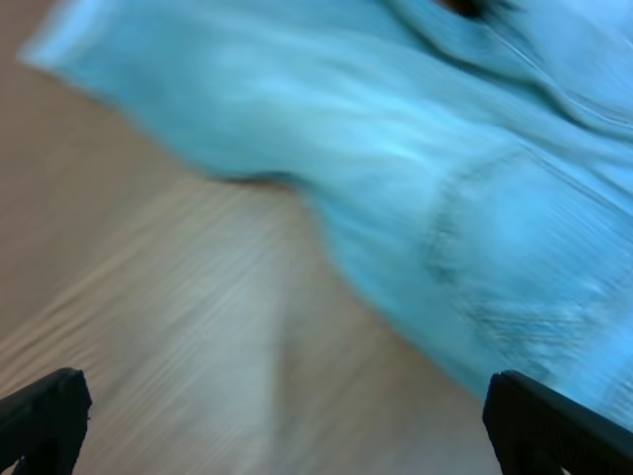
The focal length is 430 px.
**Report the depth value at the spot at column 165, row 279. Measure in centimeters.**
28.1 cm

**Which of the spot at column 517, row 437 and the spot at column 235, row 347 is the camera farther from?**
the spot at column 235, row 347

**Please identify which of the spot at column 421, row 416 and the spot at column 402, row 20 is nearest the camera.**
the spot at column 421, row 416

**what is distance of the spot at column 4, row 95 to the camera
Measure in centimeters.**
30.5 cm

**the camera and the spot at column 24, row 188 less than 13 cm apart? (Y/N)**
N

